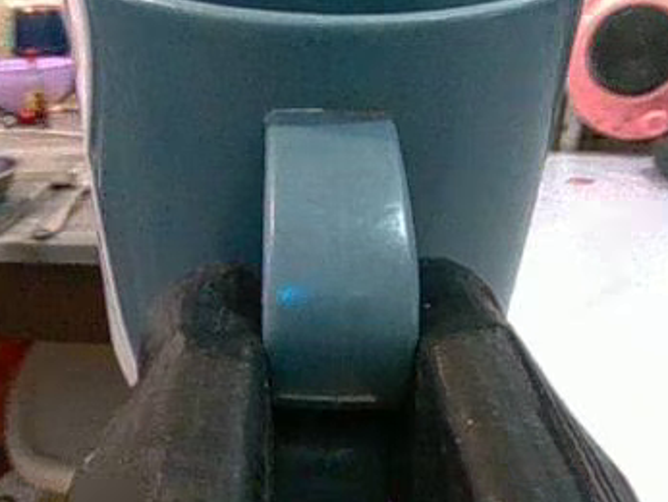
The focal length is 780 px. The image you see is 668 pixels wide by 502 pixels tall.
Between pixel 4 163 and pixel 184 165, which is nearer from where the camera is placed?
pixel 184 165

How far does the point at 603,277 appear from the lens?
46.9cm

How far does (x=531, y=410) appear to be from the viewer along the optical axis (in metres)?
0.07

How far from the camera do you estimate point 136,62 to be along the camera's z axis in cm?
9.7

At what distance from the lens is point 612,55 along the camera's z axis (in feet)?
2.43

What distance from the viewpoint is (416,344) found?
0.07 meters

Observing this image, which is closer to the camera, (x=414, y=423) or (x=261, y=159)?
(x=414, y=423)

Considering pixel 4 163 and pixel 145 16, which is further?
pixel 4 163

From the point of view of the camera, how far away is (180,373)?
0.07 metres

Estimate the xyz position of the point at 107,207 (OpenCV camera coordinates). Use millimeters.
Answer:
(-36, -7, 120)

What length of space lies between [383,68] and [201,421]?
4.9 cm

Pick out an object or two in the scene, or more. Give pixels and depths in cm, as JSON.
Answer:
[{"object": "blue mug", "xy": [327, 29], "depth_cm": 8.8}]

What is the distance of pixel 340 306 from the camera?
74 millimetres

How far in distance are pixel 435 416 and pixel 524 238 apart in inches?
2.94

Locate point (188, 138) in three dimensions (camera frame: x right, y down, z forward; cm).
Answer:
(-1.9, -1.4, 9.8)

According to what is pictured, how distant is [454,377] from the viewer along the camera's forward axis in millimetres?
70

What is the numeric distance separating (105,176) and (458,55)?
0.06 m

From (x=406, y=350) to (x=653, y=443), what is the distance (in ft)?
0.85
